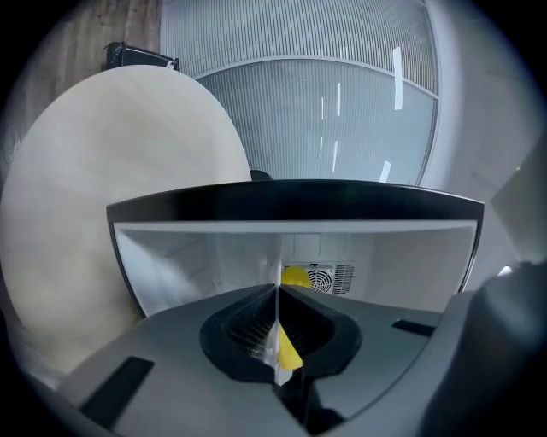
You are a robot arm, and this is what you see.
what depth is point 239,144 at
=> 56.8cm
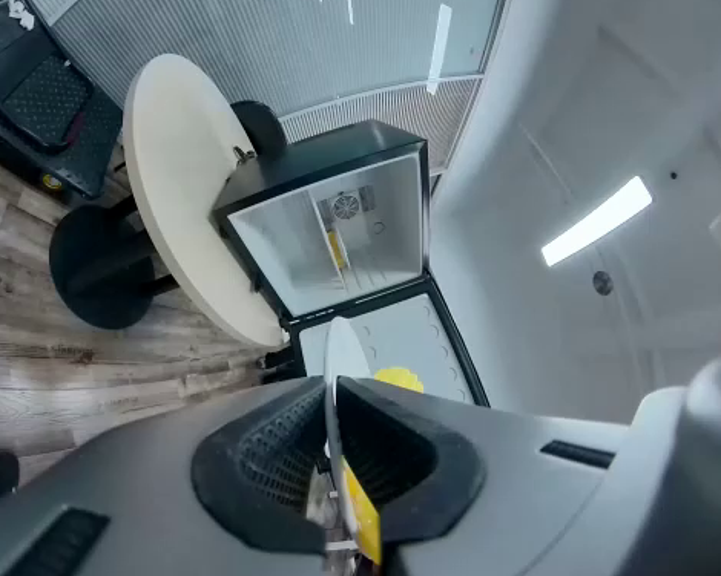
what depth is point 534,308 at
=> 272.2cm
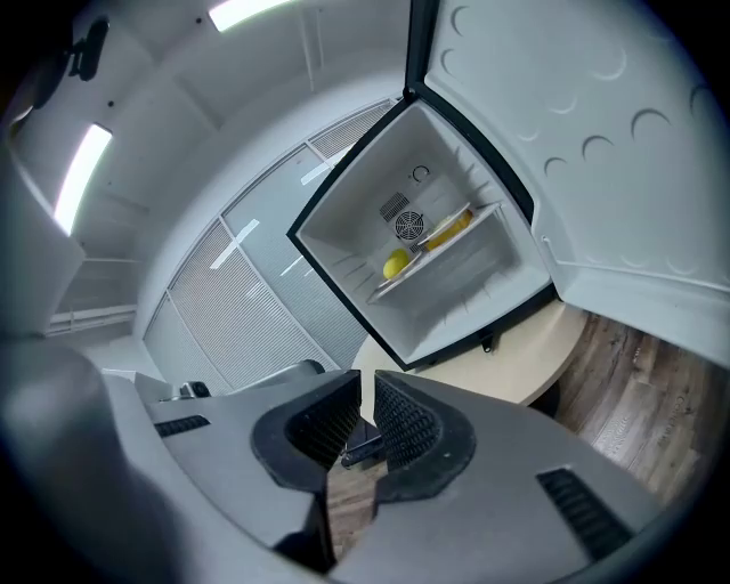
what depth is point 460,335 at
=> 33.0cm
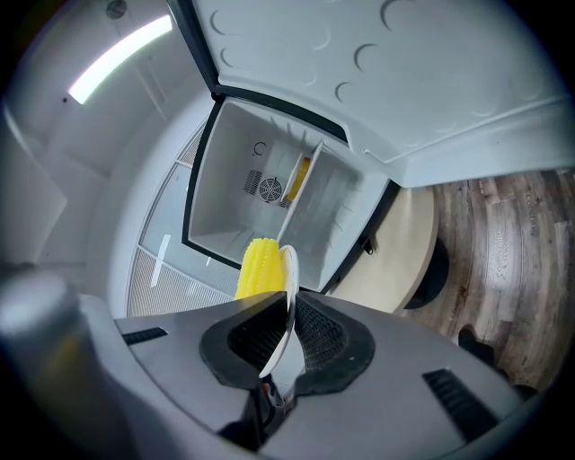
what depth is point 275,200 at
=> 48.0cm
